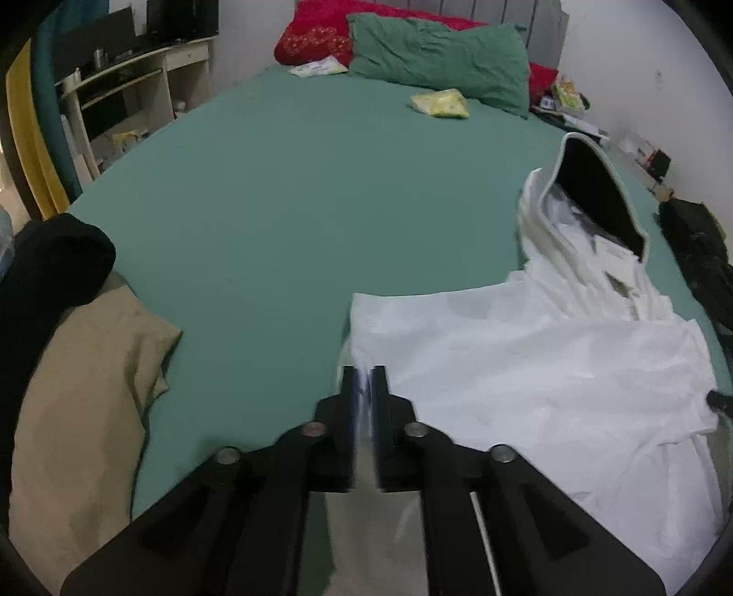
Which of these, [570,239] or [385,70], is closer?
[570,239]

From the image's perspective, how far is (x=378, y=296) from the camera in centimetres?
17.9

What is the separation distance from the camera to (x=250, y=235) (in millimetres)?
206

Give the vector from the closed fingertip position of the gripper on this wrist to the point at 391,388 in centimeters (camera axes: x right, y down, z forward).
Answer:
(1.4, 0.9, 0.5)

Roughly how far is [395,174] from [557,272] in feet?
0.620

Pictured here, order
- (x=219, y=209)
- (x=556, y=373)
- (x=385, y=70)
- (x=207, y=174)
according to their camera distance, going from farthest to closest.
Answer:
(x=385, y=70), (x=207, y=174), (x=219, y=209), (x=556, y=373)

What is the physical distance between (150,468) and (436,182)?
34.2cm

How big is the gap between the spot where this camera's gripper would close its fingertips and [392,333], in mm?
33

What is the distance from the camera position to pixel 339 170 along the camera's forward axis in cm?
27.5

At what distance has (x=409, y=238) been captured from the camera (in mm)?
216

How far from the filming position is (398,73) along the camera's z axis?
671 millimetres

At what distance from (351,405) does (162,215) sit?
0.851ft

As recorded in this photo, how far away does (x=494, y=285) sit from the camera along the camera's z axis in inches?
7.15

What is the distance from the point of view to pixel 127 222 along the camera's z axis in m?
0.210

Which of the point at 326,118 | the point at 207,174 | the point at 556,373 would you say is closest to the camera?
the point at 556,373

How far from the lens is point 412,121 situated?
41.6 centimetres

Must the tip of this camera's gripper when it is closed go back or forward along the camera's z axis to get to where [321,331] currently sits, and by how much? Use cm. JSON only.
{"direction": "forward", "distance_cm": 3.0}

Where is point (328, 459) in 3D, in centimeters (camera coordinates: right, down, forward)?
(-1.0, 4.4, 6.9)

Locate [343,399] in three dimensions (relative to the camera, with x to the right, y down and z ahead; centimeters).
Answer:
(-0.7, 3.5, 9.6)

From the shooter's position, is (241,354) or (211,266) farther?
(211,266)

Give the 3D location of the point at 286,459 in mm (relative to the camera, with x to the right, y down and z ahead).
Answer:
(-20, 41, 62)

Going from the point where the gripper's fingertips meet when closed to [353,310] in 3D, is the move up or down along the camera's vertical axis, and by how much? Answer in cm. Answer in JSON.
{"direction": "up", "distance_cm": 2.9}

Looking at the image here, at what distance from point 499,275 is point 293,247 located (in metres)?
0.158

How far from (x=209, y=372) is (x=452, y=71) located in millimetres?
954

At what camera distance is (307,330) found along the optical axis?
6.30 inches

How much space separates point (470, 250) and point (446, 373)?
0.116m

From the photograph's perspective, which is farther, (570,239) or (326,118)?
(326,118)
